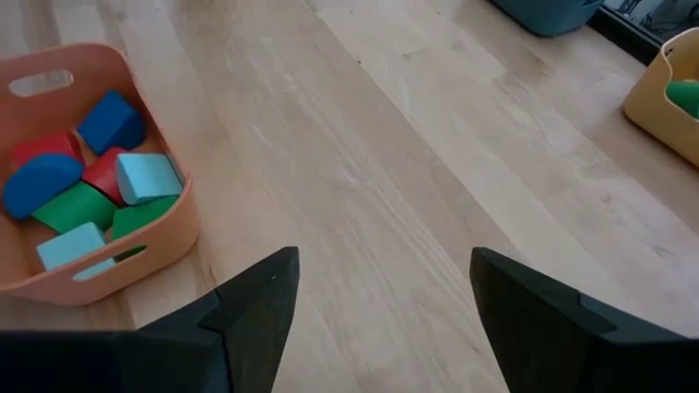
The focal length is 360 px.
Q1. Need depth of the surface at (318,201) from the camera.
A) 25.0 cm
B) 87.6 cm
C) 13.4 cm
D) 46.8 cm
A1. A

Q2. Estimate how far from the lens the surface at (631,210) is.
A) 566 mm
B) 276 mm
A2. B

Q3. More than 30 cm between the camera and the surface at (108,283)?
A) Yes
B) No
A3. B

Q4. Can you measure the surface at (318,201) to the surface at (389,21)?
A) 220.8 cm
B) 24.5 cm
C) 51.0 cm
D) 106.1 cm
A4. B

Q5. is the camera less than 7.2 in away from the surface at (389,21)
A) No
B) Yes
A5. A

